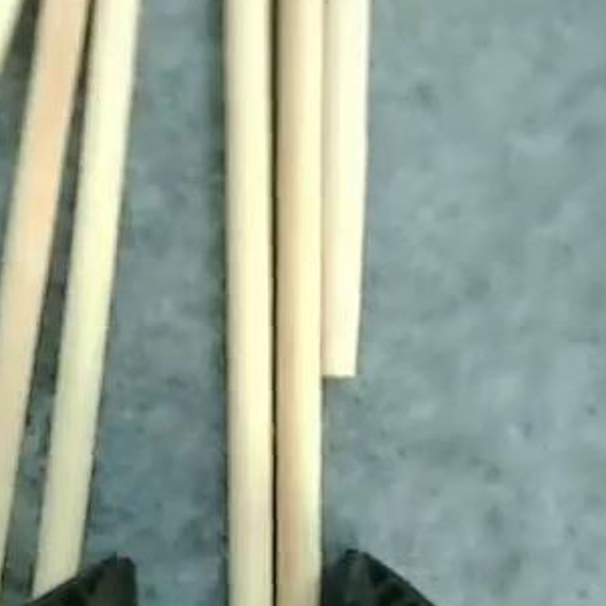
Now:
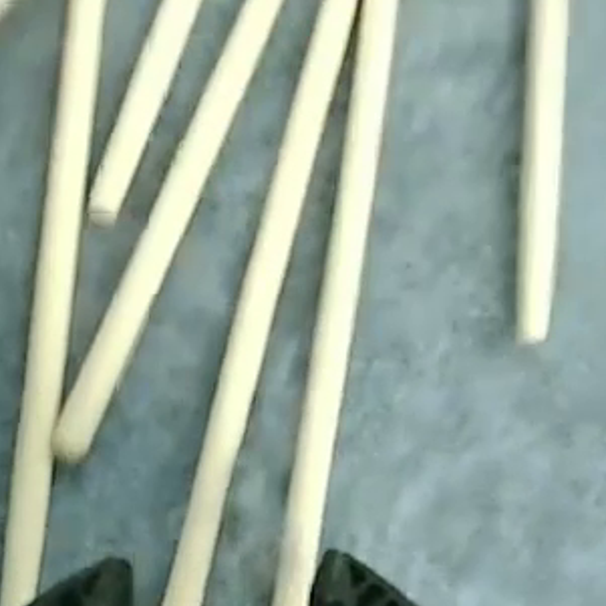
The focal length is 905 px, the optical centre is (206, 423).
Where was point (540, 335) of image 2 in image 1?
[348, 368]
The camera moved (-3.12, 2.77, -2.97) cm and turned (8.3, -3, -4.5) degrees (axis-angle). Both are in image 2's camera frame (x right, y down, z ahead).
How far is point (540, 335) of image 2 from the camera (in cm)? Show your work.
Same point in image 1: (348, 368)
Lens distortion: small
Without the rotation = (348, 368) rotated by (-8.3, 3, 4.5) degrees = (396, 513)
Parallax in y = 513 - 335 = 178 px
Pixels from centre = 513 - 423 = 90 px
Depth = (focal length * move down - pixels from centre * move ahead) / parallax = (905 * 2.77 - 90 * (-2.97)) / 178 = (2506.85 - (-267.3)) / 178 = 2774.15 / 178 = 15.6 cm
